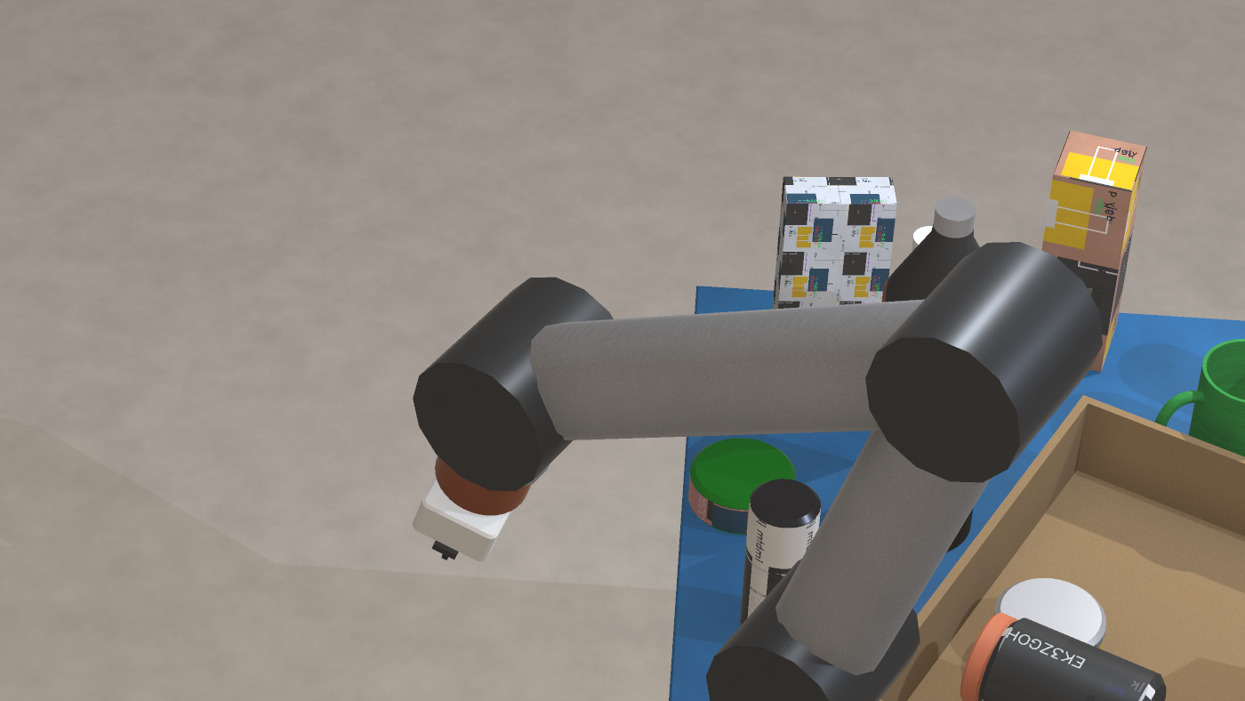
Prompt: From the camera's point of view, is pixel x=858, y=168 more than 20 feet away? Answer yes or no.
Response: No.

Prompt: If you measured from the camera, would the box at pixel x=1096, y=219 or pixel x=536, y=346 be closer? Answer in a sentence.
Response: Pixel x=536, y=346 is closest.

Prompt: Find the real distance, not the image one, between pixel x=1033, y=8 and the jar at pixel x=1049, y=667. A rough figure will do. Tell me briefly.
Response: ~8 feet

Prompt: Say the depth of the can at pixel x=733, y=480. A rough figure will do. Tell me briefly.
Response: Close to 8 feet.

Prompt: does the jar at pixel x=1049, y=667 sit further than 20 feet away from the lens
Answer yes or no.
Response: No.

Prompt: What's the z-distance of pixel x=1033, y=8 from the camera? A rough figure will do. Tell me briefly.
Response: Close to 15 feet.

